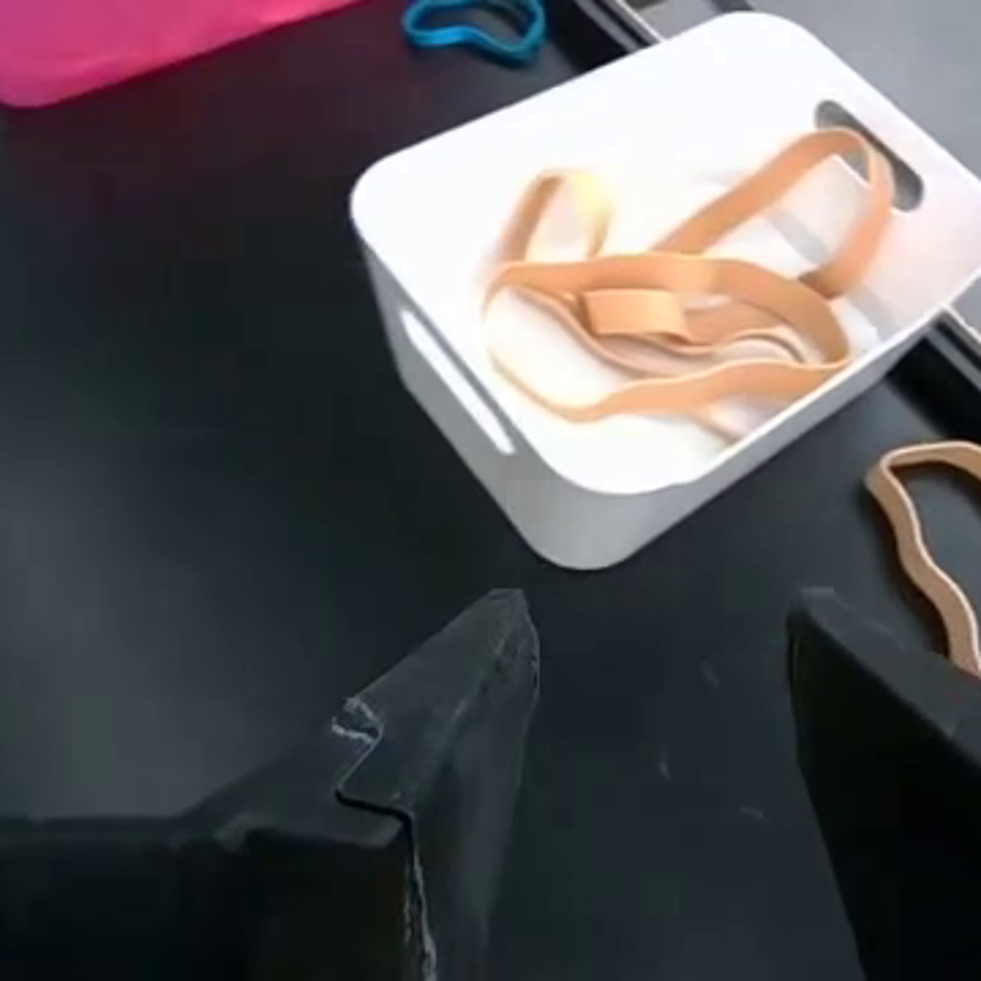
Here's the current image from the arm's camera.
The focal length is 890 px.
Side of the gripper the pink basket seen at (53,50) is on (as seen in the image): left
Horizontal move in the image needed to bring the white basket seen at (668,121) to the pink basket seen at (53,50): left.
